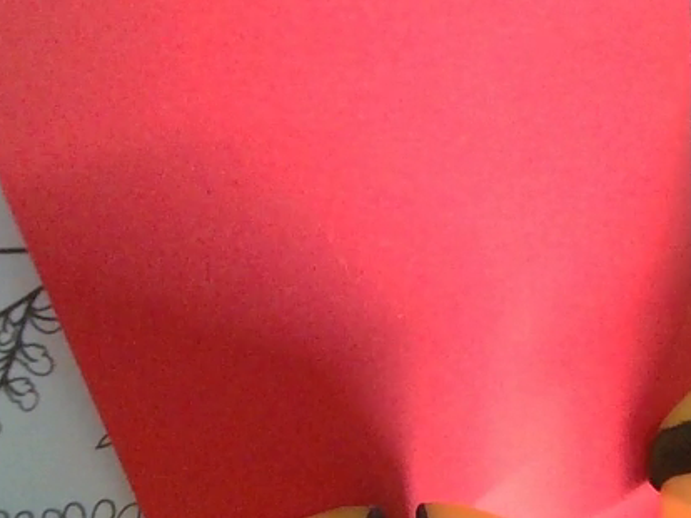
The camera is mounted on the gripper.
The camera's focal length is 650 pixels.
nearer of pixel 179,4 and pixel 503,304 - pixel 179,4
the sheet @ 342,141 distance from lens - 79 mm
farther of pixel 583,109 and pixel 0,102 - pixel 583,109
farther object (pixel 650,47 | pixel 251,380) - pixel 650,47
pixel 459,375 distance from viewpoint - 93 mm
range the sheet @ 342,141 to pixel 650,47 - 58 mm
